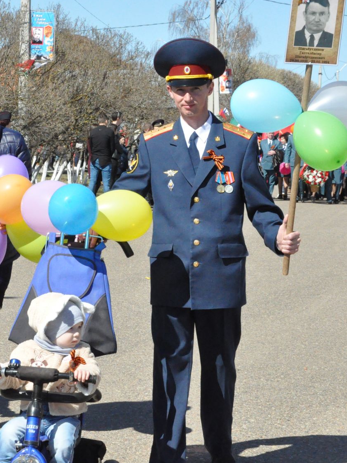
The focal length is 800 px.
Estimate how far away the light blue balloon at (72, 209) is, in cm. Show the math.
Endpoints: (72, 183), (72, 234)
Physical span ≈ 23.3 cm
Span in the image = 234 - 183 = 51 px
Distance = focal length × physical span / span in the image = 800 × 23.3 / 51 = 365.5 cm
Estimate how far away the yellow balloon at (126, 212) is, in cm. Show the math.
Endpoints: (94, 223), (151, 223)
Physical span ≈ 27.6 cm
Span in the image = 151 - 94 = 57 px
Distance = focal length × physical span / span in the image = 800 × 27.6 / 57 = 387.4 cm
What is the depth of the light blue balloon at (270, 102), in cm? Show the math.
Endpoints: (230, 107), (301, 107)
Physical span ≈ 35.3 cm
Span in the image = 301 - 230 = 71 px
Distance = focal length × physical span / span in the image = 800 × 35.3 / 71 = 397.7 cm
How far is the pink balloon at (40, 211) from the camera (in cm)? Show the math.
Endpoints: (45, 180), (45, 235)
Physical span ≈ 26.5 cm
Span in the image = 235 - 180 = 55 px
Distance = focal length × physical span / span in the image = 800 × 26.5 / 55 = 385.5 cm
